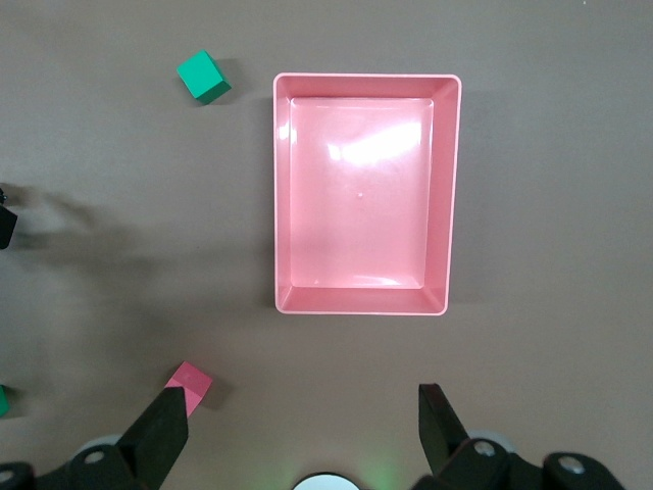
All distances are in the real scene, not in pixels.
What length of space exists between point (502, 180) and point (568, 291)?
21.9 centimetres

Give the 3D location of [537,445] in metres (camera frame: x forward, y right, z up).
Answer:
(0.700, 0.373, -0.356)

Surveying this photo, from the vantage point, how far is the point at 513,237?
631mm

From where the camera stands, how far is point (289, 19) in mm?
576

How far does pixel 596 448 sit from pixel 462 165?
1.850 feet

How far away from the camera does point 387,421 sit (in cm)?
69.6

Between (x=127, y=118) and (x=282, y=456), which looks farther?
(x=282, y=456)

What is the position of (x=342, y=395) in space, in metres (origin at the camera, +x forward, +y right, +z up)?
(0.688, 0.024, -0.260)

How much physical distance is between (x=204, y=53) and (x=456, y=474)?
59.2 centimetres

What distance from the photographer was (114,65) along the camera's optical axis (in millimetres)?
591

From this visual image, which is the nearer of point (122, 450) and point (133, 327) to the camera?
point (122, 450)

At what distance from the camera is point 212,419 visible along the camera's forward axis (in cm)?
70.2

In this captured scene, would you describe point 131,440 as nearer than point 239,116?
Yes

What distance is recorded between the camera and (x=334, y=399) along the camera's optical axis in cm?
69.0

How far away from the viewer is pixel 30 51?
0.589 m

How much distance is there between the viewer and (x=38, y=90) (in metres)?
0.599

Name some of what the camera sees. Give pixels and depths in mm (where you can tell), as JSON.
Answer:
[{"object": "red foam cube", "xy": [187, 387]}, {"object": "empty pink rectangular plastic bin", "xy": [363, 194], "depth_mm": 622}, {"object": "green foam cube", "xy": [202, 77], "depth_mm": 551}]

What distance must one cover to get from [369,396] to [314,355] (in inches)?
4.81
